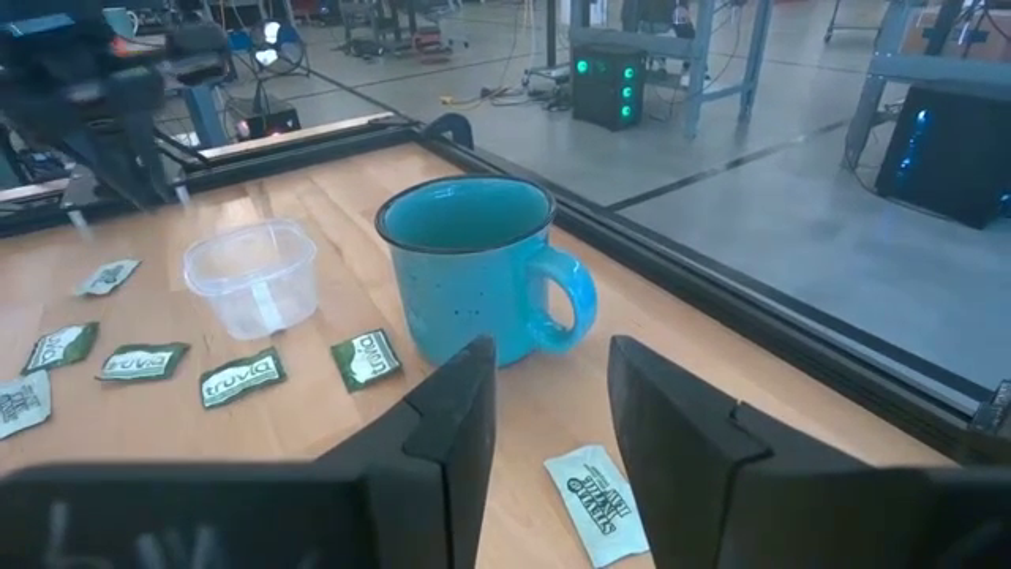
Picture this frame reflected across its vertical center line. On which side of the green Truvia packet @ (247, 373), left or right, does the mug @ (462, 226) land? -> Left
Viewing this photo on a small screen that starts at the top and scrolls down, which of the mug or the green Truvia packet @ (247, 373) comes into view last? -> The green Truvia packet
If someone looks at a mirrored copy of this photo, which side, right or left, should they search for the green Truvia packet @ (247, 373)? -> Right
